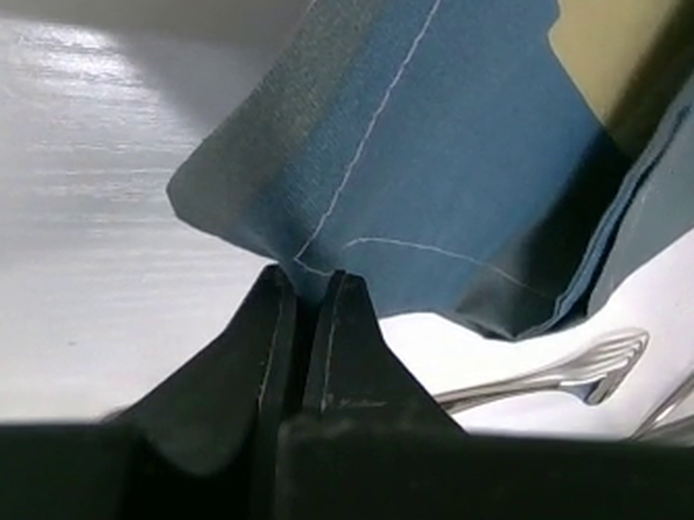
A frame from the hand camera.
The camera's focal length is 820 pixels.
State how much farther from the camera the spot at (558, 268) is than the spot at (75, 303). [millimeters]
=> 90 millimeters.
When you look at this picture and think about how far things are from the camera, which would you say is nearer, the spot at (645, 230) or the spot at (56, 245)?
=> The spot at (56, 245).
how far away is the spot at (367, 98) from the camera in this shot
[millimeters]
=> 152 millimeters.
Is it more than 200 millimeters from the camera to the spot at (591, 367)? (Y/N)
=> Y.
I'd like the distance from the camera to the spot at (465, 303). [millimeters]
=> 268 millimeters.
